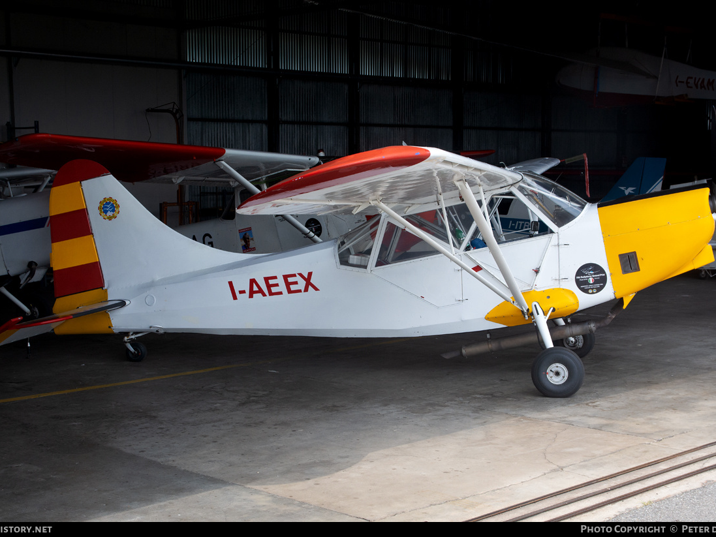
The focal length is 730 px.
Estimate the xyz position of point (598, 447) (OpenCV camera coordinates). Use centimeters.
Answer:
(170, 126, 514)

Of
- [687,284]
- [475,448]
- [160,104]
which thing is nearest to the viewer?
[475,448]

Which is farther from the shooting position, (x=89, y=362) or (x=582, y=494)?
(x=89, y=362)

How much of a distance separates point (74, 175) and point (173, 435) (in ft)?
11.3

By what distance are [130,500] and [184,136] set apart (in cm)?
1668

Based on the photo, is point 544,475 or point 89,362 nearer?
point 544,475

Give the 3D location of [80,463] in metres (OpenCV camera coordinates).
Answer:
(-1.93, 1.36, 5.09)

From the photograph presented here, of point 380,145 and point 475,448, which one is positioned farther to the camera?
point 380,145

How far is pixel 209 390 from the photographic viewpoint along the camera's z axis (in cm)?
719

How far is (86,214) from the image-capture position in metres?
7.72

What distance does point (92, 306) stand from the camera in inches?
297

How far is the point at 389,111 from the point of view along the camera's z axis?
23853mm

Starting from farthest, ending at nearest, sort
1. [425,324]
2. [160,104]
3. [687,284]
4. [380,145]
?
[380,145] > [160,104] > [687,284] > [425,324]

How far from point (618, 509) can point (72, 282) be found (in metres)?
5.92

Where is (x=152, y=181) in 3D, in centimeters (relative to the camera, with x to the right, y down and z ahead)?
(-326, -139, 1158)

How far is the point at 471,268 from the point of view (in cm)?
677

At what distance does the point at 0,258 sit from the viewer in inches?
396

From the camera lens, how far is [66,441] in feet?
18.4

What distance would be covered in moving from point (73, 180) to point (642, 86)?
20.5 meters

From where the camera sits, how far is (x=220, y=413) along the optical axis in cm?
636

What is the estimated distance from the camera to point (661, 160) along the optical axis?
15870mm

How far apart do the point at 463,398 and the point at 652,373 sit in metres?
2.17

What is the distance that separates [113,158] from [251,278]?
3.62 m
